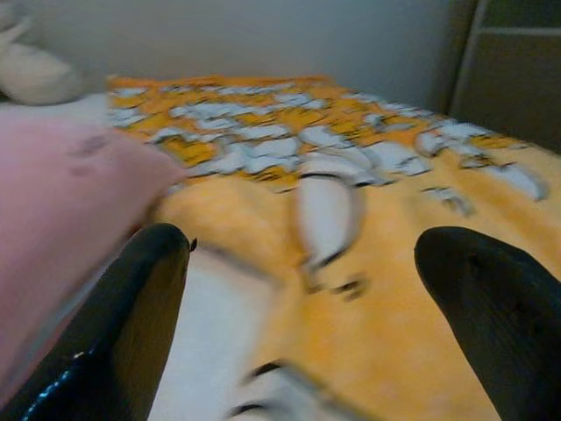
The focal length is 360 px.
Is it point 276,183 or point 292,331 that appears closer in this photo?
point 292,331

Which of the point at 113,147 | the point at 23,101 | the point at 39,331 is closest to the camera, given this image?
the point at 39,331

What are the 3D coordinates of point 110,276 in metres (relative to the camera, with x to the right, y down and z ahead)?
(-0.033, 0.013, 0.071)

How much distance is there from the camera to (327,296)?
28.4 cm

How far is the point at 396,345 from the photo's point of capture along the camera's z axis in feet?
0.79

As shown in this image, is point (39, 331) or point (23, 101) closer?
point (39, 331)

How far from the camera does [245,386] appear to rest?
0.25 meters

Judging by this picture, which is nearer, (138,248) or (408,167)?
(138,248)

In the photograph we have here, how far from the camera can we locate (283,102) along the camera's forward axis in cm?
101.3

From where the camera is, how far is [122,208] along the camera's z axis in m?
0.33

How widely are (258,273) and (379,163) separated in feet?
1.15

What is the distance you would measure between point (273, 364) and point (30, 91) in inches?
40.59

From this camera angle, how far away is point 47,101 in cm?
96.3

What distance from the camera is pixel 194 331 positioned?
0.987 feet

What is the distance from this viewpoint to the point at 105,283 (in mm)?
69

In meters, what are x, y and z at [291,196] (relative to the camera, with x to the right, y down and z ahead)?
(0.015, -0.015, 0.421)

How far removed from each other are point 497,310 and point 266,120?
2.661ft

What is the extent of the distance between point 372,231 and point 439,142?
478 mm

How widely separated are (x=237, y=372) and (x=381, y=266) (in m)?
0.13

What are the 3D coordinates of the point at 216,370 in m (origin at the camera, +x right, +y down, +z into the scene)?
(-0.046, 0.121, 0.270)

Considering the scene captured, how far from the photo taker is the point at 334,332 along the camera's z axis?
262 millimetres

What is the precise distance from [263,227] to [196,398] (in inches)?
6.50

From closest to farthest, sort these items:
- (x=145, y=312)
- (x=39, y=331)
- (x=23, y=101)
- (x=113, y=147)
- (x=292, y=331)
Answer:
(x=145, y=312)
(x=39, y=331)
(x=292, y=331)
(x=113, y=147)
(x=23, y=101)
